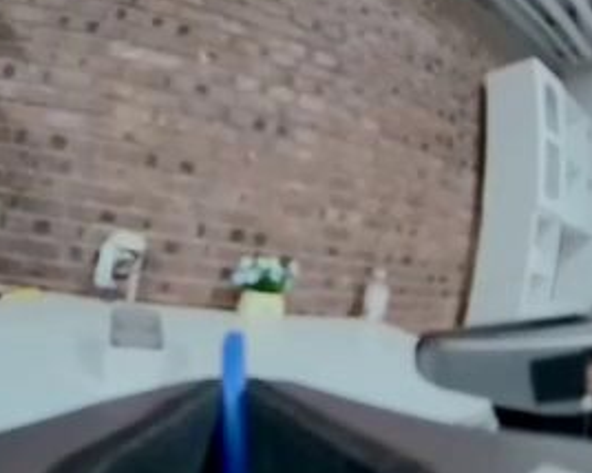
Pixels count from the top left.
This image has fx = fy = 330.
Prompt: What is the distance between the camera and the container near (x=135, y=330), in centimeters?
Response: The depth is 46.1 centimeters.

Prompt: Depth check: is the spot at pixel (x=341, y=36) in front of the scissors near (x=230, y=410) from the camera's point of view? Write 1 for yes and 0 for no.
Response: 0

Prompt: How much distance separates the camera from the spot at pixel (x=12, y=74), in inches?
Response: The depth is 24.0 inches.

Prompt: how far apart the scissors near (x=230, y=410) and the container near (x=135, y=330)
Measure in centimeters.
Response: Roughly 42.7 centimeters.

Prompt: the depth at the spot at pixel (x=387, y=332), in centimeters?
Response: 103.3 centimeters from the camera.

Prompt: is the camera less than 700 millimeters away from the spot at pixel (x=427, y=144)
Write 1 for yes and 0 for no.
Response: 0

